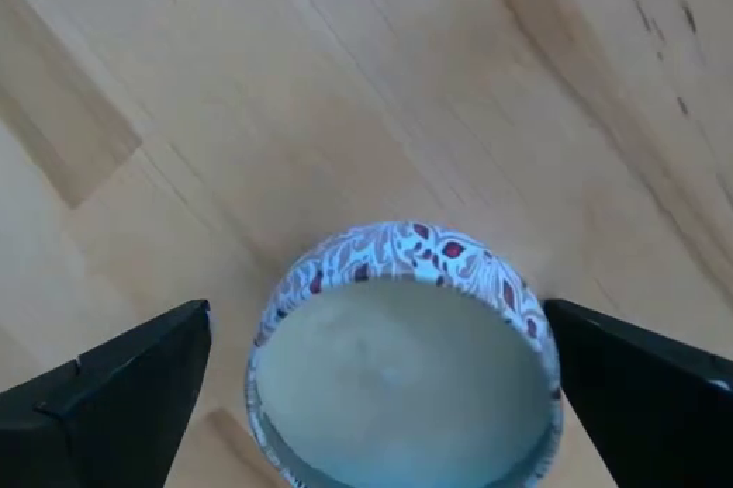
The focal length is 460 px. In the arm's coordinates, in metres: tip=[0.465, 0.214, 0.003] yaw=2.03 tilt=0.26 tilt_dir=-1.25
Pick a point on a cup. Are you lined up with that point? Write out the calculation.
Cup: pixel (405, 379)
Spot straight below the gripper: (387, 315)
Error right in the image ~ 0.007 m
Error up in the image ~ -0.008 m
Image right, in the arm's axes = (cos(yaw), sin(yaw)) = (cos(2.03), sin(2.03)) = (-0.443, 0.896)
Image up, in the arm's axes = (-sin(yaw), cos(yaw)) = (-0.896, -0.443)
Move = error right * image right + error up * image up = 0.007 * (-0.443, 0.896) + (-0.008) * (-0.896, -0.443) = (0.004, 0.010) m
New position = tip + move = (0.465, 0.214) + (0.004, 0.010) = (0.469, 0.224) m
Distance to move = sqrt(0.004**2 + 0.010**2) = 0.011 m
Lined up (within 0.02 m)? 0.011 < 0.02, so yes
